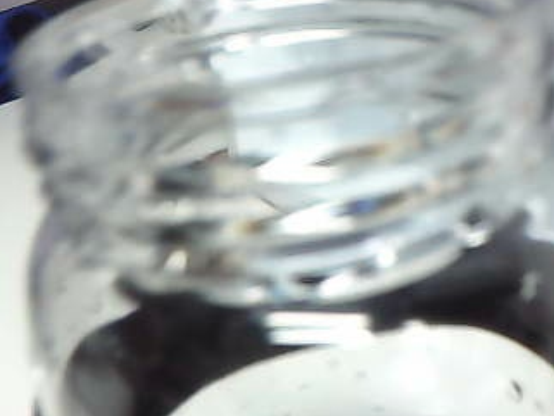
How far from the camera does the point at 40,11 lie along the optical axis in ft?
1.735

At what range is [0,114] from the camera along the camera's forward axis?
49.6 cm

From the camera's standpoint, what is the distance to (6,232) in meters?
0.349

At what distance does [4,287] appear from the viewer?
0.307 metres

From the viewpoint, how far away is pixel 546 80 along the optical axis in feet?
0.818

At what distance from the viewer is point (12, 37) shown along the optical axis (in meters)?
0.523
